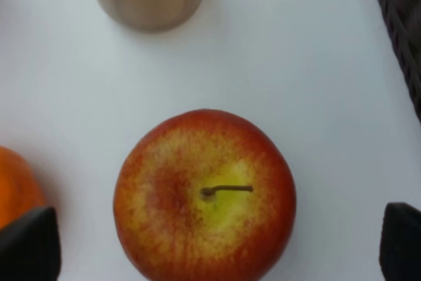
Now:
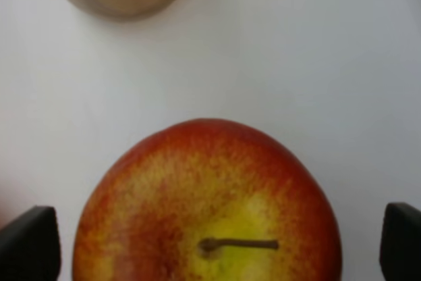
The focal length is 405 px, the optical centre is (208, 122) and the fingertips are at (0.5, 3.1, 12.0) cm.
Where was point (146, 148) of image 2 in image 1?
[168, 126]
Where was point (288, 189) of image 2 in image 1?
[262, 159]
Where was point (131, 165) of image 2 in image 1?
[158, 136]
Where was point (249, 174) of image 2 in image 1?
[237, 147]
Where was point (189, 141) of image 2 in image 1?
[198, 123]
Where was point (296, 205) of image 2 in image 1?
[267, 169]
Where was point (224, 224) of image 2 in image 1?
[218, 179]
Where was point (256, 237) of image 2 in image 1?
[239, 184]
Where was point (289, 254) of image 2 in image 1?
[259, 198]
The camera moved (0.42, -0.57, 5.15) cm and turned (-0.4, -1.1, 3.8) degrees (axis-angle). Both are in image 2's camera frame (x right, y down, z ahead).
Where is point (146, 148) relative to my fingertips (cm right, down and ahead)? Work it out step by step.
In image 1: (168, 126)
Lens distortion: small
Corrected for the turn = (168, 126) rotated by (0.4, 1.1, -3.8) degrees = (176, 126)
Disparity in x = 176 − 146 = 30 px
Pixels from centre = 176 − 208 = -32 px
Depth = (focal length × move right − pixels from centre × move ahead) ÷ disparity = (405 × 0.42 − (-32) × 5.15) ÷ 30 = (170.1 − (-164.8)) ÷ 30 = 334.9 ÷ 30 = 11.2 cm
Right of the camera = (x − centre x) × depth ÷ focal length = (146 − 208) × 11.2 ÷ 405 = -1.7 cm
Down from the camera = (y − centre y) × depth ÷ focal length = (148 − 122) × 11.2 ÷ 405 = 0.7 cm
Offset = (right, down, depth) − fingertips = (-1.7, 0.7, 11.2) − (0.5, 3.1, 12.0) = (-2.2, -2.4, -0.8) cm
Between the fingers? no
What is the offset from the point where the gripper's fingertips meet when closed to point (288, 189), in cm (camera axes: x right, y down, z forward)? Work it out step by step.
In image 1: (262, 159)
Lens distortion: small
Corrected for the turn = (262, 159) rotated by (0.4, 1.1, -3.8) degrees = (272, 152)
Disparity in y = 152 − 189 = -37 px
Pixels from centre = 152 − 122 = 30 px
Depth = (focal length × move down − pixels from centre × move ahead) ÷ disparity = (405 × (-0.57) − 30 × 5.15) ÷ (-37) = (-230.85 − 154.5) ÷ (-37) = -385.35 ÷ (-37) = 10.4 cm
Right of the camera = (x − centre x) × depth ÷ focal length = (288 − 208) × 10.4 ÷ 405 = 2.1 cm
Down from the camera = (y − centre y) × depth ÷ focal length = (189 − 122) × 10.4 ÷ 405 = 1.7 cm
Offset = (right, down, depth) − fingertips = (2.1, 1.7, 10.4) − (0.5, 3.1, 12.0) = (1.6, -1.4, -1.6) cm
Between the fingers? no
